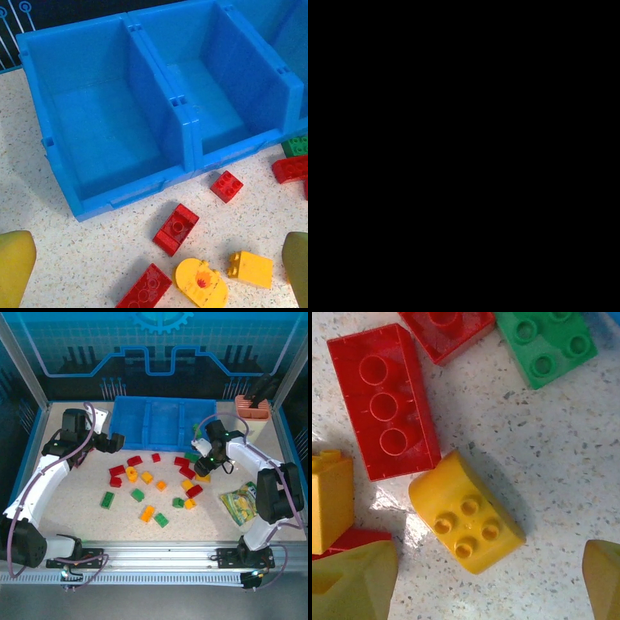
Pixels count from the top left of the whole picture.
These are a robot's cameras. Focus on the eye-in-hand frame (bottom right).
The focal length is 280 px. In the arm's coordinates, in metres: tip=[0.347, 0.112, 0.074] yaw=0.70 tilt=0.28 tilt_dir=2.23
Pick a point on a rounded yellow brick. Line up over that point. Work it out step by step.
Rounded yellow brick: pixel (467, 513)
Where the gripper would land: (487, 505)
Gap right in the picture ≈ -0.010 m
Gap up in the picture ≈ -0.002 m
Picture right, in the arm's axes = (cos(yaw), sin(yaw)) = (cos(0.70), sin(0.70)) = (0.765, 0.644)
Picture up, in the arm's axes = (-sin(yaw), cos(yaw)) = (-0.644, 0.765)
Move = gap right · picture right + gap up · picture up = -0.010 · (0.765, 0.644) + (-0.002) · (-0.644, 0.765) = (-0.006, -0.008) m
Target = tip + move = (0.347, 0.112) + (-0.006, -0.008) = (0.341, 0.104) m
Distance to move = √((-0.006)² + (-0.008)²) = 0.010 m
Already lined up (within 0.02 m)? 0.010 < 0.02, so yes
